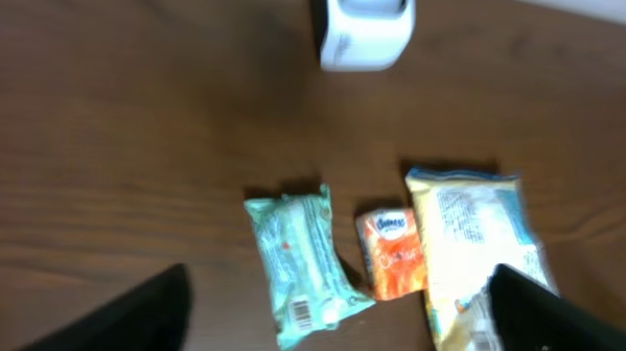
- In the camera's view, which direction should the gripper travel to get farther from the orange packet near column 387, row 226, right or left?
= left
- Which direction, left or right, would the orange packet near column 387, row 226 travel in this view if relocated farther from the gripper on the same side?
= right
